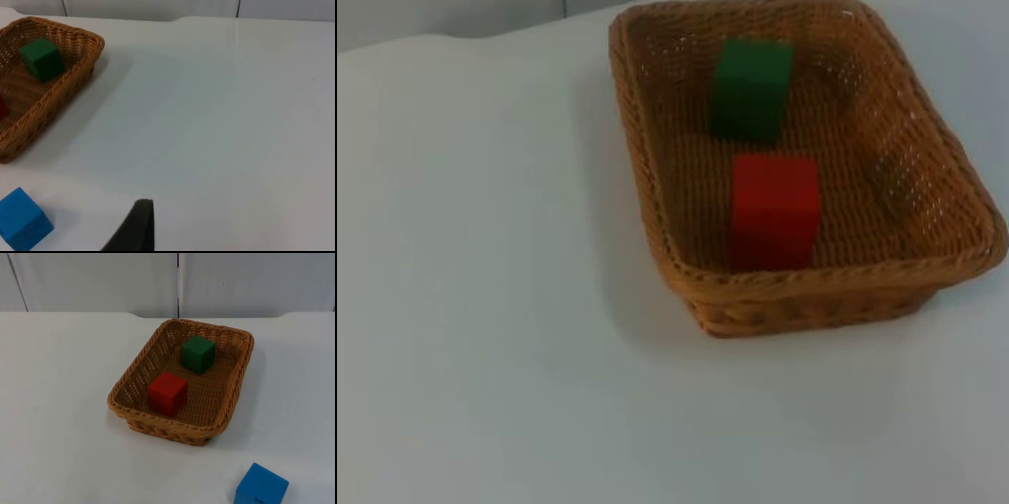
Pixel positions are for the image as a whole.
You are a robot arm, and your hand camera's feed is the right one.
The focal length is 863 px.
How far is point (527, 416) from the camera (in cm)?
47.5
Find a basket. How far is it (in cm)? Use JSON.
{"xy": [815, 287], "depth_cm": 45.3}
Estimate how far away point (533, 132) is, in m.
0.640
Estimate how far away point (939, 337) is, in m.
0.513
